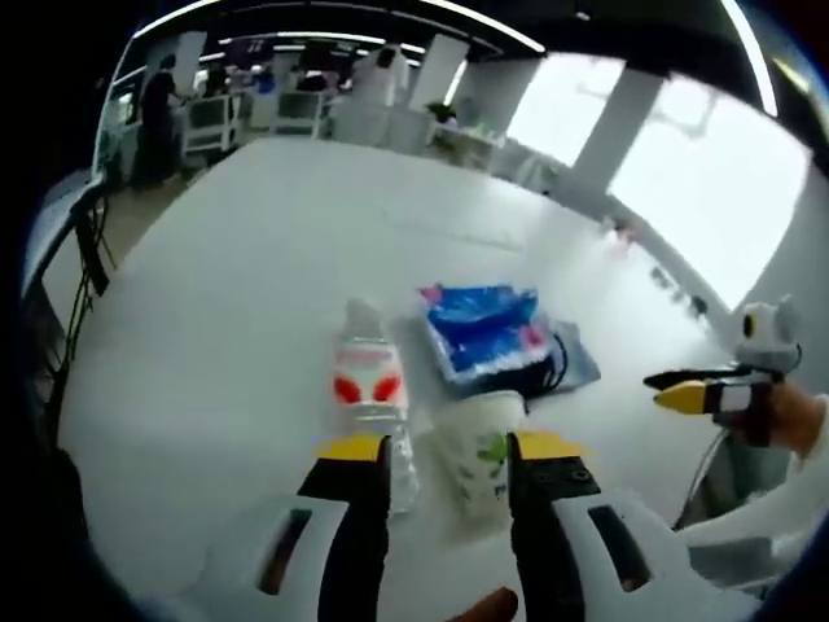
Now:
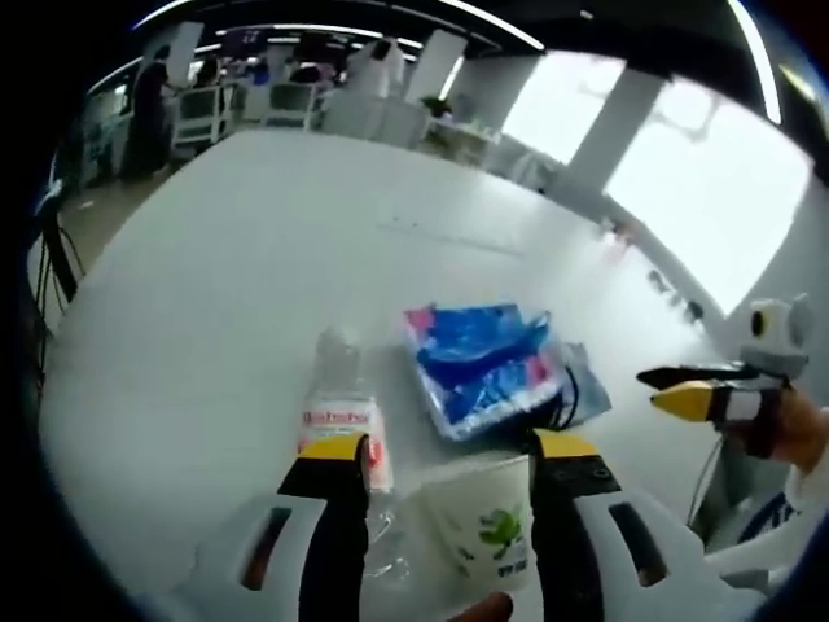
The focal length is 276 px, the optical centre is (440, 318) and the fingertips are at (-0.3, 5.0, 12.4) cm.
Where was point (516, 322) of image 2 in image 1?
[510, 296]
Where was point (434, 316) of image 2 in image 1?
[442, 293]
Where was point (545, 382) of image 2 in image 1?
[537, 348]
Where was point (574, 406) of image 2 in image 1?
[563, 371]
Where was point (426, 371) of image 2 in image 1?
[435, 326]
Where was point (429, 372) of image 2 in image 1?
[437, 328]
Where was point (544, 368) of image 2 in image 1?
[536, 336]
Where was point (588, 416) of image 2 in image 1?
[578, 384]
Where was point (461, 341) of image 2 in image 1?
[464, 308]
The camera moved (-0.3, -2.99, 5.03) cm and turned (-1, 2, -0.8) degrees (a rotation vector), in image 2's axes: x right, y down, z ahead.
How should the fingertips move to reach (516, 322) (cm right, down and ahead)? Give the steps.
Same point in image 1: (510, 296)
Lens distortion: small
Corrected for the turn = (510, 296) rotated by (1, -2, 0.8) degrees = (500, 292)
Parallax in y = 292 - 322 = -30 px
Pixels from centre = 292 - 318 = -26 px
Depth = (focal length * move down - pixels from centre * move ahead) / parallax = (276 * (-2.99) - (-26) * 5.03) / (-30) = (-825.24 - (-130.78)) / (-30) = -694.46 / (-30) = 23.1 cm
Right of the camera = (x - centre x) * depth / focal length = (516 - 440) * 23.1 / 276 = 6.4 cm
Down from the camera = (y - centre y) * depth / focal length = (322 - 318) * 23.1 / 276 = 0.3 cm
From the fingertips = (right, down, depth) - fingertips = (6.4, 0.3, 23.1) - (-0.3, 5.0, 12.4) = (6.7, -4.7, 10.7) cm
Is that point where the fingertips would close? no
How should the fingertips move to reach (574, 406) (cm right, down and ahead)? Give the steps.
Same point in image 1: (563, 371)
Lens distortion: too large to triangulate
Depth ~ 22.7 cm
Right of the camera ~ 12.5 cm
Down from the camera ~ 8.2 cm
From the fingertips = (right, down, depth) - fingertips = (12.5, 8.2, 22.7) - (-0.3, 5.0, 12.4) = (12.8, 3.2, 10.3) cm
Is that point where the fingertips would close? no
